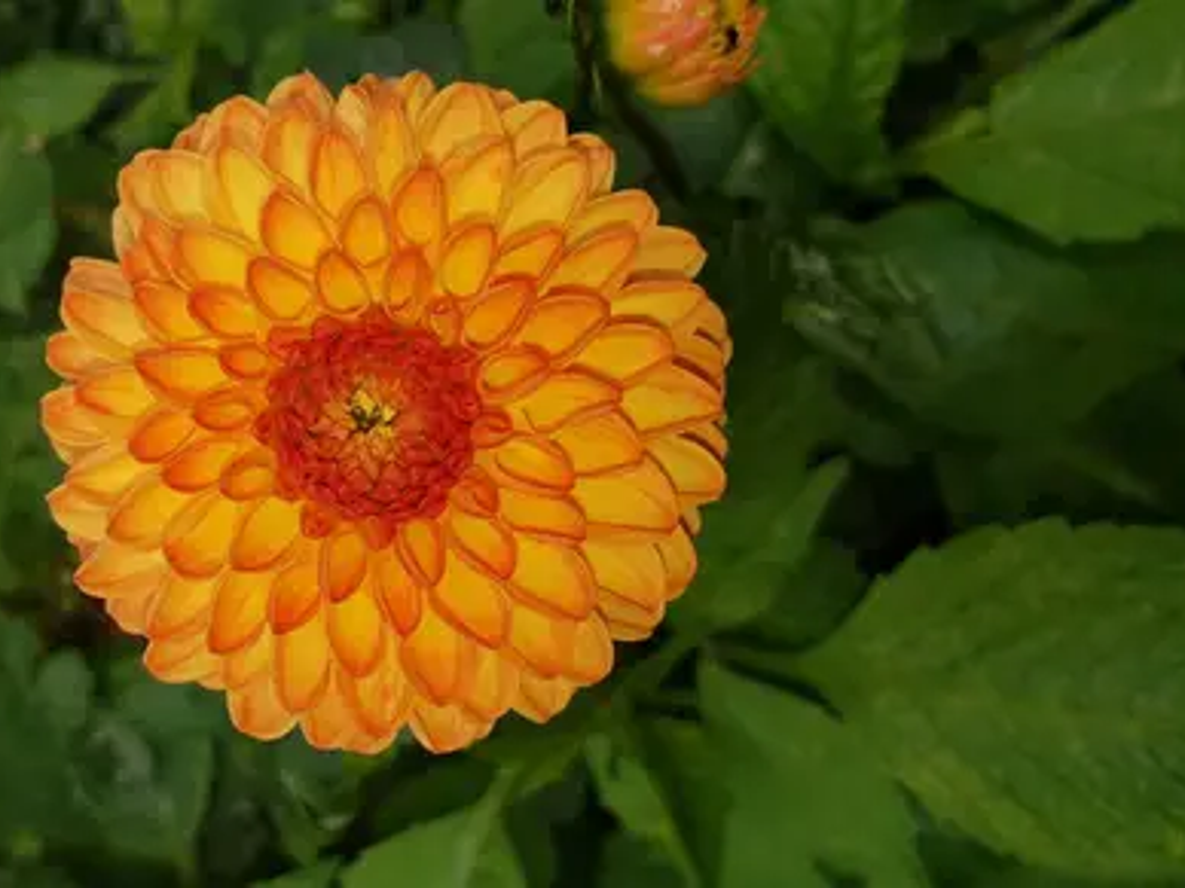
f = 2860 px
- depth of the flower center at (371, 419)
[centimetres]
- 42.6 cm
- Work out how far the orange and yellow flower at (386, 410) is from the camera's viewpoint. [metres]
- 0.429 m
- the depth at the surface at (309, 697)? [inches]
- 17.3 in
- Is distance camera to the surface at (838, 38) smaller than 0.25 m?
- no
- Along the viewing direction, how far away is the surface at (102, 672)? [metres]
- 0.598 m
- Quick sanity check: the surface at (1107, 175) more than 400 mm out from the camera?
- yes
